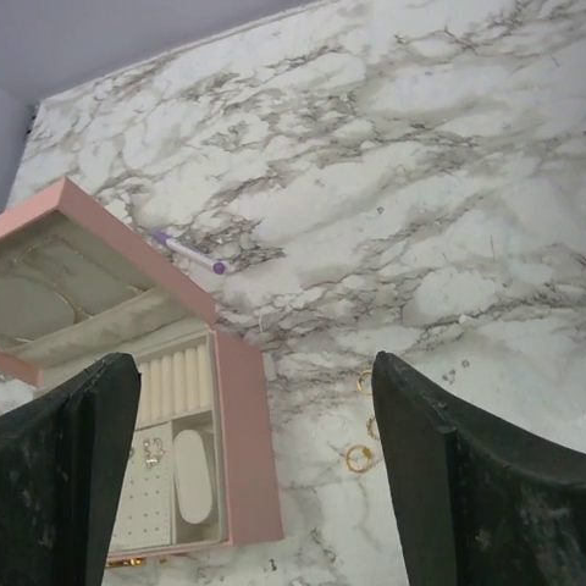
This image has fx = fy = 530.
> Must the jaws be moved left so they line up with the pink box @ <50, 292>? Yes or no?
Yes.
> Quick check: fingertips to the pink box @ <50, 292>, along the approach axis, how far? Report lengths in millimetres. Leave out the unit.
204
